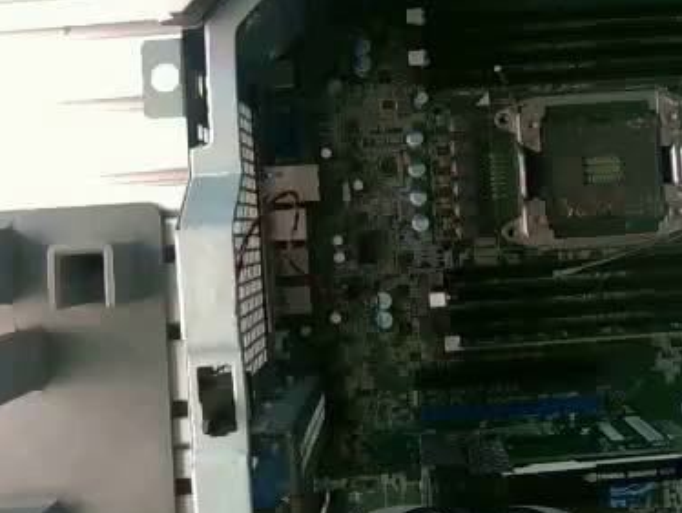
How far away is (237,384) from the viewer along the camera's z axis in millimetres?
212

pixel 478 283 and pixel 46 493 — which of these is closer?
pixel 478 283

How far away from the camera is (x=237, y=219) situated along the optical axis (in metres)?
0.220

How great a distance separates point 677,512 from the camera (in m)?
0.350

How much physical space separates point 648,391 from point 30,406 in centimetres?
31.0

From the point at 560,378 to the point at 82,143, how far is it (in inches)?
10.70

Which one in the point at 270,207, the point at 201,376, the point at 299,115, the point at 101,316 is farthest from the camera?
the point at 101,316

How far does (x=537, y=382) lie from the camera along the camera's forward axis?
0.353 m

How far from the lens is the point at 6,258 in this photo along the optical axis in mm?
379

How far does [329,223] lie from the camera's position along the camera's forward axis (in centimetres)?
35.8

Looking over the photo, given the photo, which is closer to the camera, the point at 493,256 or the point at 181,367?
the point at 493,256

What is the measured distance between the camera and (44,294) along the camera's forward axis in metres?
0.385

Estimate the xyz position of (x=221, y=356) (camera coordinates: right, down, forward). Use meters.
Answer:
(-0.033, 0.028, 0.212)

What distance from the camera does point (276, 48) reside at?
30.1 centimetres

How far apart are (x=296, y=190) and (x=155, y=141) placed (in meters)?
0.097

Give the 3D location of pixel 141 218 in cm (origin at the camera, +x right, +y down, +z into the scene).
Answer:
(-10.1, -2.0, 38.0)

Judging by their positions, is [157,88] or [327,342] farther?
[327,342]

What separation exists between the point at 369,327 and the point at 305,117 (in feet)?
0.355

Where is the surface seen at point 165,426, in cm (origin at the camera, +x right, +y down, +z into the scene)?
(-8.8, 8.5, 38.4)

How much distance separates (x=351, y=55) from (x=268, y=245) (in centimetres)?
10.4

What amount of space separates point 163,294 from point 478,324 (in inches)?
6.31

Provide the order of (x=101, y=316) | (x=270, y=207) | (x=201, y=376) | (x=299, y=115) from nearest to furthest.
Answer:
(x=201, y=376), (x=270, y=207), (x=299, y=115), (x=101, y=316)

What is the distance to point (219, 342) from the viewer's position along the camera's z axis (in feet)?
0.694
